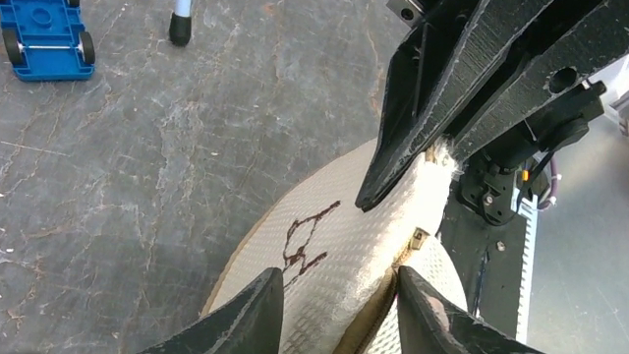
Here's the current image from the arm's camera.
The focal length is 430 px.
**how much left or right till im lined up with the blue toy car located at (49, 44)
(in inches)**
9.0 inches left

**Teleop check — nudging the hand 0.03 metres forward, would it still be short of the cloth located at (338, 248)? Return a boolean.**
false

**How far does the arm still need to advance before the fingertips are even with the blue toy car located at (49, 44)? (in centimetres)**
23.9 centimetres

